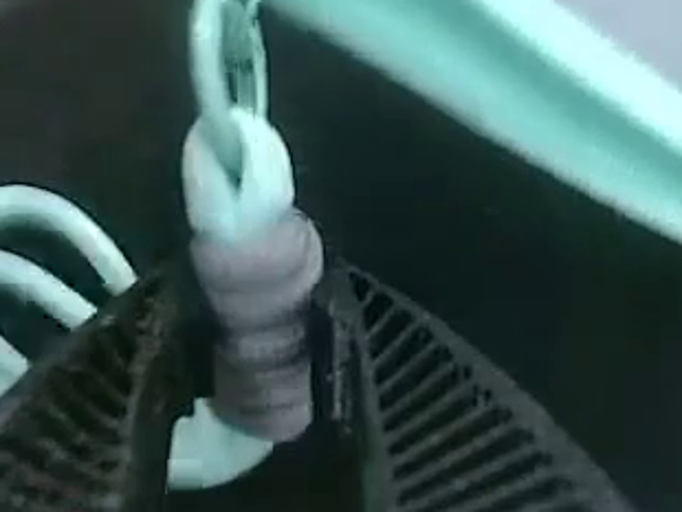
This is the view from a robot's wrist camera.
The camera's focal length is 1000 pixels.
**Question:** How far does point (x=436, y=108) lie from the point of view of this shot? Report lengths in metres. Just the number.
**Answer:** 0.228

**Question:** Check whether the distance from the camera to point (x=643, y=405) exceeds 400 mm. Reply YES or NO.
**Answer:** NO

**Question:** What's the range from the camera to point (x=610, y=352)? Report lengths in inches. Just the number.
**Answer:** 8.6

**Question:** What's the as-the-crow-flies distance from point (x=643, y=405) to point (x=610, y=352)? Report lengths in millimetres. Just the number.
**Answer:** 13

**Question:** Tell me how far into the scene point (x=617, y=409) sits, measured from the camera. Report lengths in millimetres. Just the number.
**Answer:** 214

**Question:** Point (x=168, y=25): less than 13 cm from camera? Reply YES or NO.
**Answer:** NO

